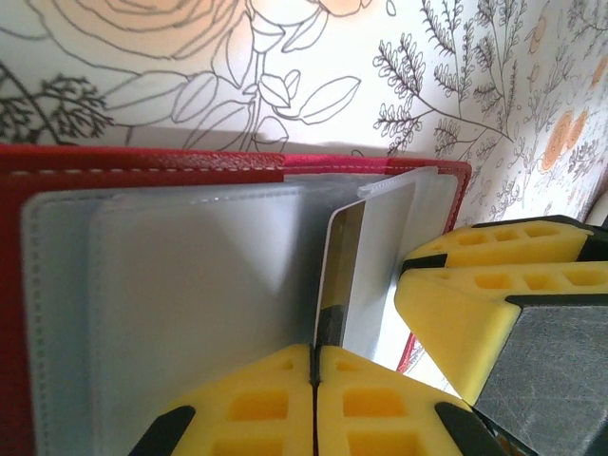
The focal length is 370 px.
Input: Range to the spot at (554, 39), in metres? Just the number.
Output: 0.167
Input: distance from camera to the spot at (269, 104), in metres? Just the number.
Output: 0.077
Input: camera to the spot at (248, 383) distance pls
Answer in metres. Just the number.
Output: 0.071
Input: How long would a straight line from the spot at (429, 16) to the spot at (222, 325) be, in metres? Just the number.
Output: 0.097
